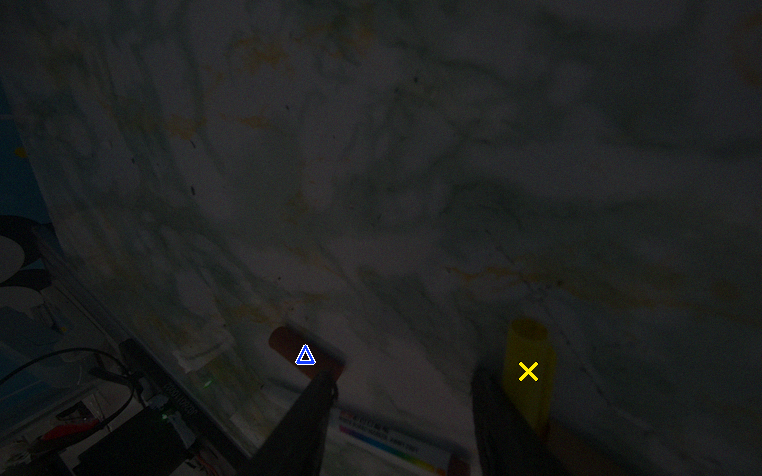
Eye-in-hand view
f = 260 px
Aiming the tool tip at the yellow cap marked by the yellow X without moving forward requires 4 cm right and 2 cm up.
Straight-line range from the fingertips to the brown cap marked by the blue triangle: 6 cm.
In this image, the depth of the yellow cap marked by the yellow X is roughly 8 cm.
